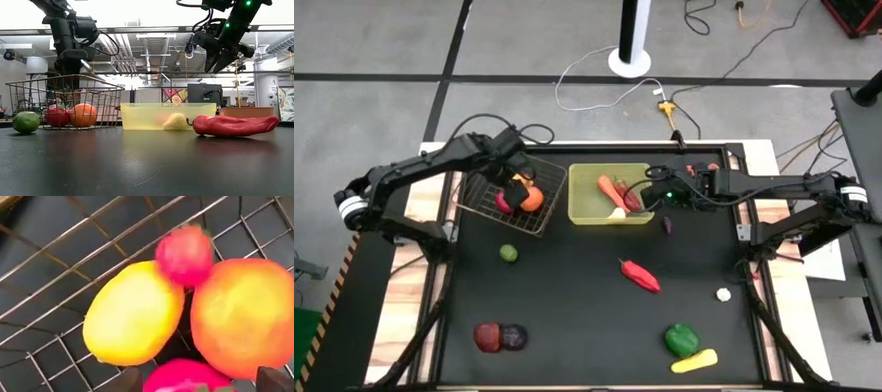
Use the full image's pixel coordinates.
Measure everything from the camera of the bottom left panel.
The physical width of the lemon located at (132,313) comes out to 7 centimetres.
